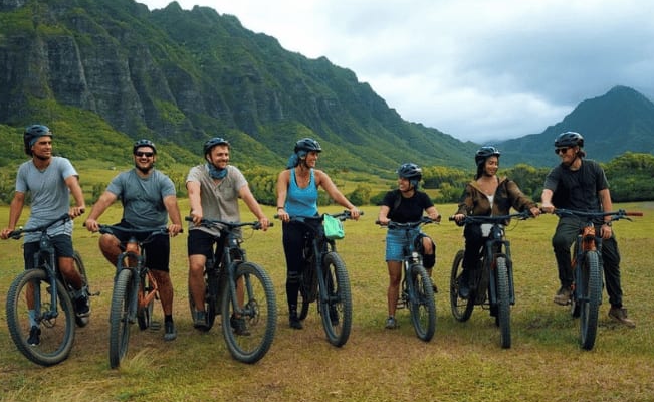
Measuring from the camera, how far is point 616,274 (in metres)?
6.79

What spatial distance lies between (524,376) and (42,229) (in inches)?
223

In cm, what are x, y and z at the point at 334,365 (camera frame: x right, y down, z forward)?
(8, 183, 538)

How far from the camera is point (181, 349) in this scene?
6.10 meters

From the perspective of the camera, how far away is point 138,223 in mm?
6299

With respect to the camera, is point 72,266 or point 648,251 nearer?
point 72,266

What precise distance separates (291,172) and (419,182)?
1.85 m

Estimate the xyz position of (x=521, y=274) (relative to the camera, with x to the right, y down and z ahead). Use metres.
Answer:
(4.87, 1.85, 12.20)

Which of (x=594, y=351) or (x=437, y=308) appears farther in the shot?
(x=437, y=308)

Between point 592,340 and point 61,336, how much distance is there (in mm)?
6838

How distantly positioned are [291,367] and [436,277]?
308 inches

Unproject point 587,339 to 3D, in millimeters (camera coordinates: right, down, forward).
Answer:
(3042, 1618, 5721)

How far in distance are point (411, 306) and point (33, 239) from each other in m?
5.03

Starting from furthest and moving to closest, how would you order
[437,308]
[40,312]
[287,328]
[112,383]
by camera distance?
1. [437,308]
2. [287,328]
3. [40,312]
4. [112,383]

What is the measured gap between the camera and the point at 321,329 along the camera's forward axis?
702cm

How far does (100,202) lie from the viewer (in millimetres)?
6059

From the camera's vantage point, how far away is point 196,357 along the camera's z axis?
574 cm

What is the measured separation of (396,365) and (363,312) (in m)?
3.06

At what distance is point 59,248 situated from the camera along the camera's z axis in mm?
6094

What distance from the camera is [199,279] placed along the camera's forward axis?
249 inches

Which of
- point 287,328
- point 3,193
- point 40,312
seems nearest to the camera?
point 40,312

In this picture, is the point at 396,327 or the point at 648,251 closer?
the point at 396,327

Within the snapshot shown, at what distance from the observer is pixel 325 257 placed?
21.0 feet
